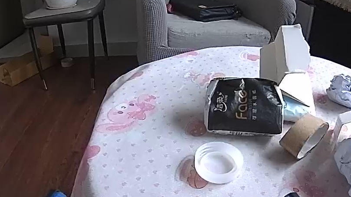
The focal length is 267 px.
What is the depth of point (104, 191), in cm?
19.6
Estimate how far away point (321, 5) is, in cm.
129.3
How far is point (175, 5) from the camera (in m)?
1.344
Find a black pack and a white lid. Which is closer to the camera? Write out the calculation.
Black pack: pixel (245, 112), depth ≈ 24.0 cm
White lid: pixel (219, 164), depth ≈ 21.6 cm
Depths: 21.6 < 24.0
Closer to the camera: white lid
